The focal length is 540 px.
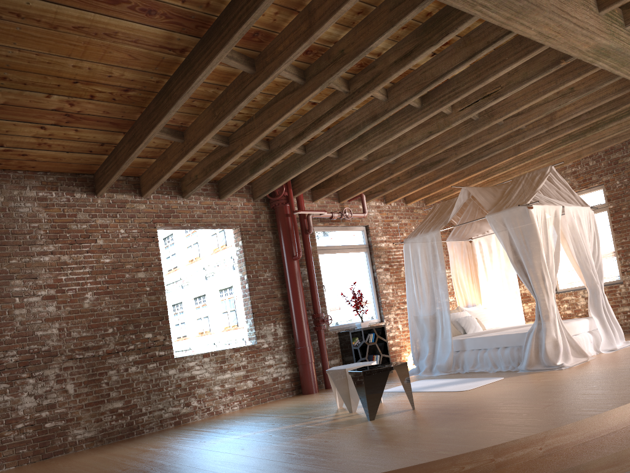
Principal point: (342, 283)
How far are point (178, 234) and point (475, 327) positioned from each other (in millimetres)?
28970

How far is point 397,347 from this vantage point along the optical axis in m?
9.98

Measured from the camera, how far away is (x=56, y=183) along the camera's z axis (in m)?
6.67

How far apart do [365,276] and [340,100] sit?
4400 millimetres

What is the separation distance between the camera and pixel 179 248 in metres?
34.5

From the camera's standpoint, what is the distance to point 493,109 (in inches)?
282

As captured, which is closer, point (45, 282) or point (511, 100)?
point (45, 282)

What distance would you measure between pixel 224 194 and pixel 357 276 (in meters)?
2.92

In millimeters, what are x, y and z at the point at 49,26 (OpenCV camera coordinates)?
(-2201, -1922, 4067)

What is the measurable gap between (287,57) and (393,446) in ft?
10.9

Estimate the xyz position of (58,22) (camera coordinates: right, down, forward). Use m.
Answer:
(-2.12, -1.94, 4.04)

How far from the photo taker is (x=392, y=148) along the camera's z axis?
25.5 feet

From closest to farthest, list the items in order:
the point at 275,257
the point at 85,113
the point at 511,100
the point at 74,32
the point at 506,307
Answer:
the point at 74,32, the point at 85,113, the point at 511,100, the point at 275,257, the point at 506,307

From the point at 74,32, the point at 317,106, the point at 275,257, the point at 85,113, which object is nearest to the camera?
the point at 74,32

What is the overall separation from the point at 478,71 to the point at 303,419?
428 centimetres

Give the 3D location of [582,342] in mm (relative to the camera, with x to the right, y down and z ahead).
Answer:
(3306, 811, 7438)

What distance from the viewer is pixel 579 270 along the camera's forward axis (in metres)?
8.24

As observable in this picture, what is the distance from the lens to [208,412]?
747cm

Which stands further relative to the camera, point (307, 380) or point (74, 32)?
point (307, 380)

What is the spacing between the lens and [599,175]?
9.67m

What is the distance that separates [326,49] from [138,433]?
504 centimetres

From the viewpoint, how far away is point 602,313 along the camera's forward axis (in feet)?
25.5

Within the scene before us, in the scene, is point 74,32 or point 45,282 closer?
point 74,32
